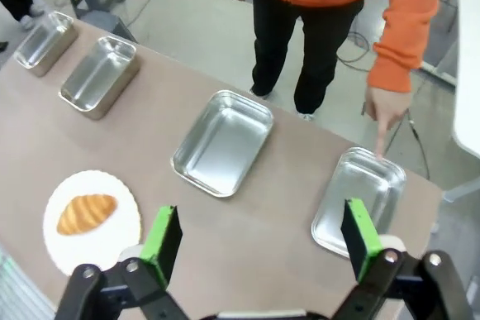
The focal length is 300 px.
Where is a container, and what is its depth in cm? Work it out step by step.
Pixel: (216, 154)
Edge pixels: (194, 125), (253, 160)
Size in the image = √((253 - 194)² + (160 - 125)²) = 69 px
Actual size ≈ 12.7 cm
Depth = focal length × actual size / size in the image = 300 × 12.7 / 69 = 55.2 cm
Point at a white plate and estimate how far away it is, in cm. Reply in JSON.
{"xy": [99, 247], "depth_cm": 48.4}
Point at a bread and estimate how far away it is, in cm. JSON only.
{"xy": [86, 212], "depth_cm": 47.5}
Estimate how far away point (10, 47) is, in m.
1.960
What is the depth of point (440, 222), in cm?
128.1
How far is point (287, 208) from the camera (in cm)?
51.5
